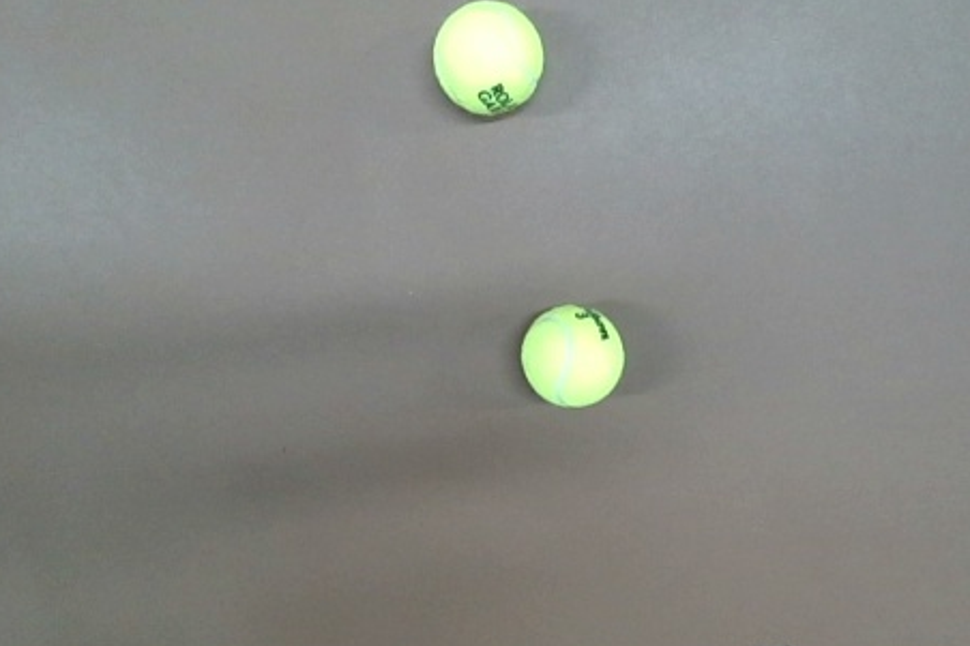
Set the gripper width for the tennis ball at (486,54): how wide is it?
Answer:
2.5 in
